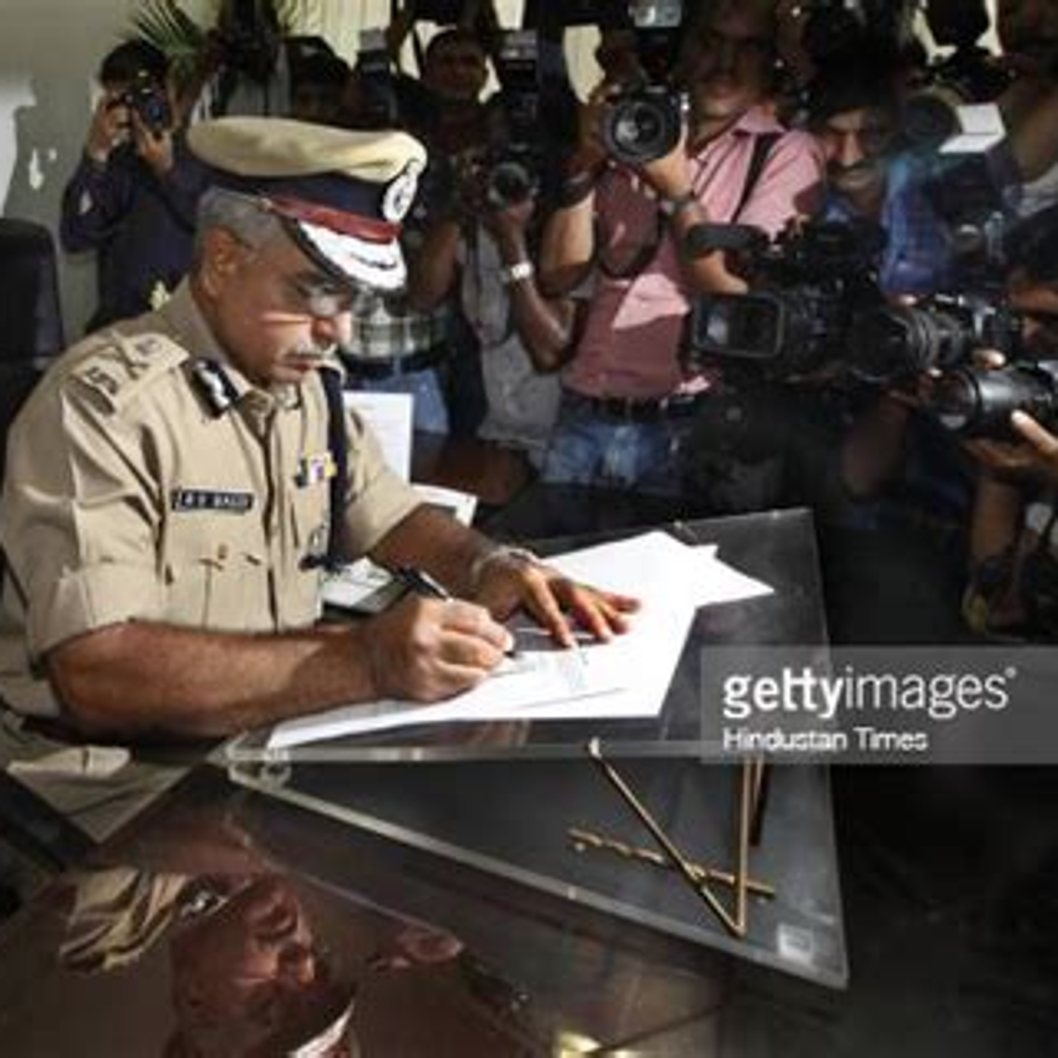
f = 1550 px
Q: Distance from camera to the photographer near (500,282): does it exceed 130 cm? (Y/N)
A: Y.
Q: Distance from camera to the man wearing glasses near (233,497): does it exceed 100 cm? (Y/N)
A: Y.
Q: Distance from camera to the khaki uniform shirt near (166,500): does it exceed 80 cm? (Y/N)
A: Y.
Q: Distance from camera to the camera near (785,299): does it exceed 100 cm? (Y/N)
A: Y.
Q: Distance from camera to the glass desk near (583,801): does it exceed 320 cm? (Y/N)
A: N.
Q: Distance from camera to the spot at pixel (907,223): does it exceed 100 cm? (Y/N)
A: Y.
